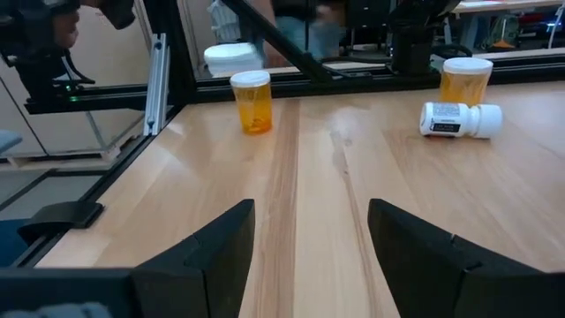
Straight-line from the fingertips, is the white bottle @ (x=450, y=119) further than 13 centimetres away? Yes or no?
Answer:
yes
in the picture, is the white bottle @ (x=450, y=119) down or up relative to the white cap @ (x=457, y=65)?
Answer:
down
which way should the gripper go, right or left, to give the white cap @ (x=457, y=65) more room?
Answer:
left
